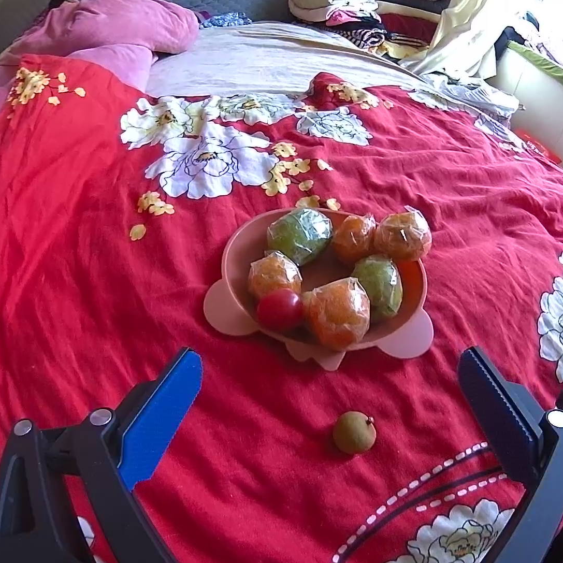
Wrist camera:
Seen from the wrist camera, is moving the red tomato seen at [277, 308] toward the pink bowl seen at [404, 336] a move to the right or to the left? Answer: right
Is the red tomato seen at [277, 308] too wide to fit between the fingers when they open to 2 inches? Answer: no
